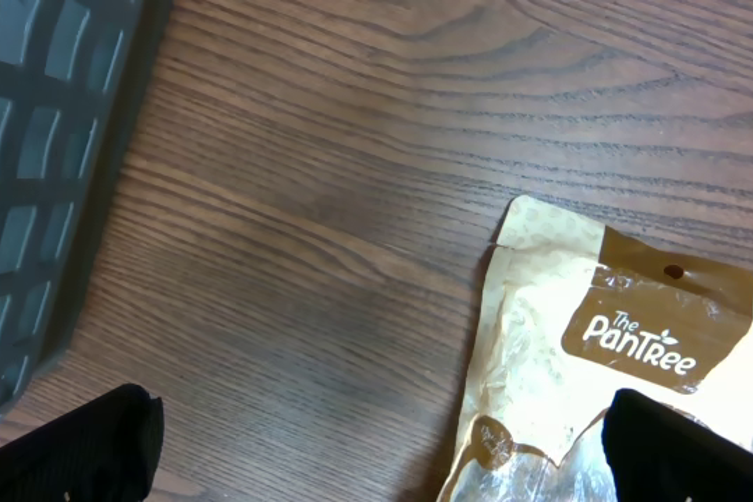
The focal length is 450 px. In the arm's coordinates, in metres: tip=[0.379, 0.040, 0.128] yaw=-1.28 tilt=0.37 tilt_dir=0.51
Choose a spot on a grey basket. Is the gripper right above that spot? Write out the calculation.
Grey basket: at (24, 56)
Spot straight below the gripper: (392, 292)
Offset right in the picture ~ -0.113 m
Offset up in the picture ~ 0.089 m
Picture right, in the arm's axes = (cos(yaw), sin(yaw)) = (cos(-1.28), sin(-1.28)) = (0.287, -0.958)
Picture up, in the arm's axes = (-sin(yaw), cos(yaw)) = (0.958, 0.287)
Move = offset right * picture right + offset up * picture up = -0.113 * (0.287, -0.958) + 0.089 * (0.958, 0.287) = (0.053, 0.134) m
Target = tip + move = (0.379, 0.040) + (0.053, 0.134) = (0.432, 0.174) m
Length of the move = sqrt(0.053**2 + 0.134**2) = 0.144 m
Lined up (within 0.02 m)? 0.144 >= 0.02, so no
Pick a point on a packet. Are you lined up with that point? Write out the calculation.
Packet: at (612, 314)
Spot straight below the gripper: (392, 292)
Offset right in the picture ~ 0.101 m
Offset up in the picture ~ -0.003 m
Picture right, in the arm's axes = (cos(yaw), sin(yaw)) = (cos(-1.28), sin(-1.28)) = (0.287, -0.958)
Picture up, in the arm's axes = (-sin(yaw), cos(yaw)) = (0.958, 0.287)
Move = offset right * picture right + offset up * picture up = 0.101 * (0.287, -0.958) + (-0.003) * (0.958, 0.287) = (0.026, -0.098) m
Target = tip + move = (0.379, 0.040) + (0.026, -0.098) = (0.405, -0.058) m
Length of the move = sqrt(0.026**2 + (-0.098)**2) = 0.101 m
Lined up (within 0.02 m)? 0.101 >= 0.02, so no
